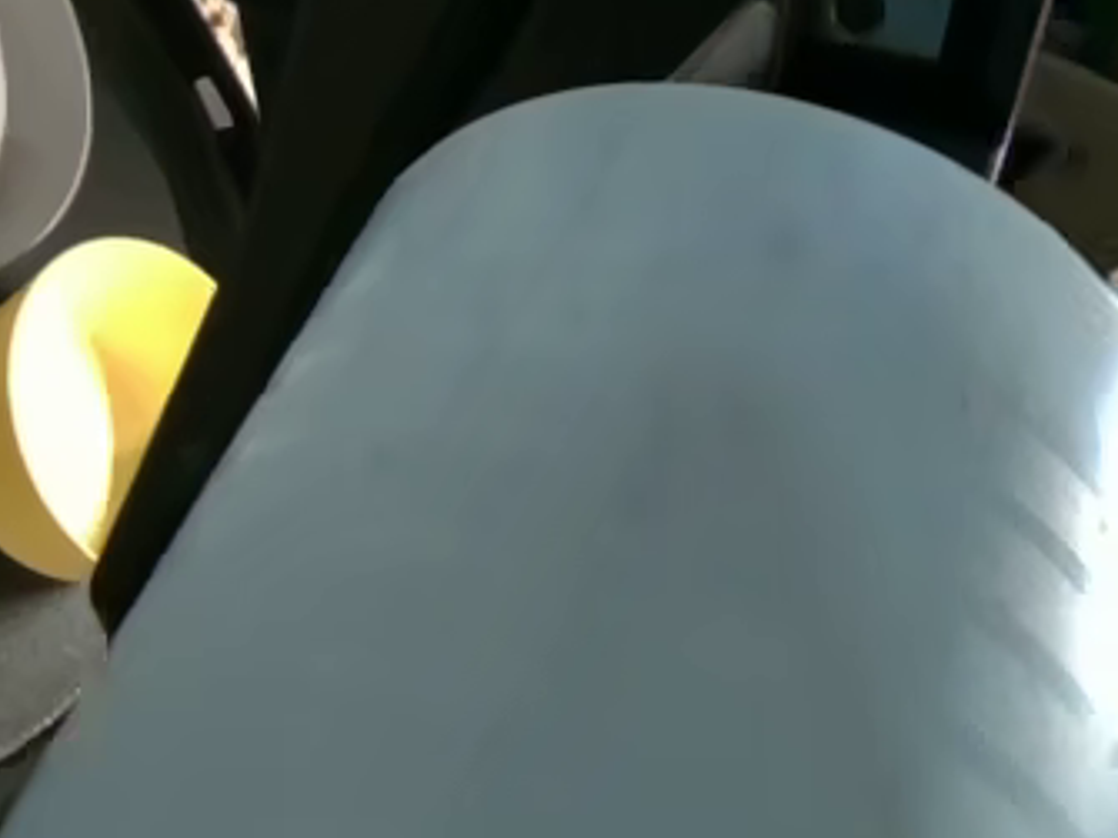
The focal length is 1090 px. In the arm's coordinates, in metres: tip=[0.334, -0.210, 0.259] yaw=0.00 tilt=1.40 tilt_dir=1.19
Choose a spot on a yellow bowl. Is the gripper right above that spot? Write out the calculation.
Yellow bowl: at (65, 368)
Where the gripper would land: left of the picture
Offset right in the picture ≈ 0.094 m
Offset up in the picture ≈ 0.205 m
Picture right, in the arm's axes = (cos(yaw), sin(yaw)) = (cos(0.00), sin(0.00)) = (1.000, 0.000)
Picture up, in the arm's axes = (-sin(yaw), cos(yaw)) = (0.000, 1.000)
Move = offset right × picture right + offset up × picture up = 0.094 × (1.000, 0.000) + 0.205 × (0.000, 1.000) = (0.094, 0.205) m
New position = tip + move = (0.334, -0.210) + (0.094, 0.205) = (0.428, -0.005) m
Length of the move = √(0.094² + 0.205²) = 0.226 m
Lined up (within 0.02 m)? 0.226 ≥ 0.02, so no
